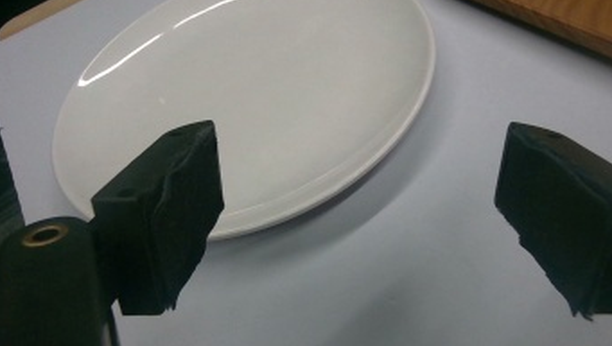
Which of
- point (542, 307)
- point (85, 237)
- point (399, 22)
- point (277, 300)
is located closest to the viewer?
point (85, 237)

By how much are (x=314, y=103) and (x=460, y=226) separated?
0.316 ft

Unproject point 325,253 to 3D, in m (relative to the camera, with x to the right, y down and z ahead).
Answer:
(0.008, 0.031, 0.150)

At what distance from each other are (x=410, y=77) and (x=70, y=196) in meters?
0.168

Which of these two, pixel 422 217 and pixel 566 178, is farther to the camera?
pixel 422 217

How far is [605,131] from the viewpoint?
0.148 m

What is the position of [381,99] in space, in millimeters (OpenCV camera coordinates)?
(37, -36, 189)

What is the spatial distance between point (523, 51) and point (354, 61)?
86mm

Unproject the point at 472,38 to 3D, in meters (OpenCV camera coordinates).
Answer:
(0.089, -0.072, 0.199)

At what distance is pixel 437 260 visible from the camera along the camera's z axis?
0.449ft

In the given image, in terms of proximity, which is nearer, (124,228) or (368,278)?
(124,228)

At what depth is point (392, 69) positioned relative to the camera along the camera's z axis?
19.9 cm

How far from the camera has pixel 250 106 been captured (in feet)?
0.693

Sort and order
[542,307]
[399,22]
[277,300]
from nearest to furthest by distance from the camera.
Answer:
[542,307] < [277,300] < [399,22]

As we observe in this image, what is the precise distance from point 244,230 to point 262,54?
0.126 metres

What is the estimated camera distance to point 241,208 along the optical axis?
172 millimetres

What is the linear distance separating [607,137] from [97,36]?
338mm

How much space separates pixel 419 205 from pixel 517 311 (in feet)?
0.163

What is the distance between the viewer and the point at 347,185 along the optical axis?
15.2 centimetres

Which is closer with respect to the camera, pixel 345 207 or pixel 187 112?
pixel 345 207

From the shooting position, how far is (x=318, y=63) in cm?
21.8

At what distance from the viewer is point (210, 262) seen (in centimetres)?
16.1

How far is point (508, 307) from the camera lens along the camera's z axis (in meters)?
0.122
